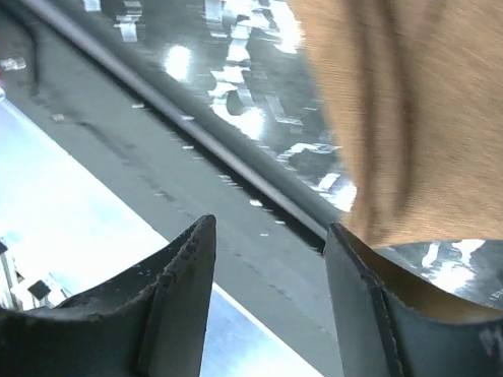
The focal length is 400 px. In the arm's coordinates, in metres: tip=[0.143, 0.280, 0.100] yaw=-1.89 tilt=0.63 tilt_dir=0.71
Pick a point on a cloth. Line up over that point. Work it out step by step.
Cloth: at (448, 34)
Going straight down, the gripper lands at: (335, 156)
Error right in the picture: about 0.037 m
Error up in the picture: about 0.060 m
Picture right, in the arm's axes = (cos(yaw), sin(yaw)) = (cos(-1.89), sin(-1.89)) = (-0.314, -0.949)
Picture up, in the arm's axes = (-sin(yaw), cos(yaw)) = (0.949, -0.314)
Move = error right * picture right + error up * picture up = 0.037 * (-0.314, -0.949) + 0.060 * (0.949, -0.314) = (0.045, -0.054) m
New position = tip + move = (0.143, 0.280) + (0.045, -0.054) = (0.188, 0.226) m
Distance to move = sqrt(0.045^2 + (-0.054)^2) = 0.070 m
Lined up to begin with (within 0.02 m)? 0.070 >= 0.02, so no
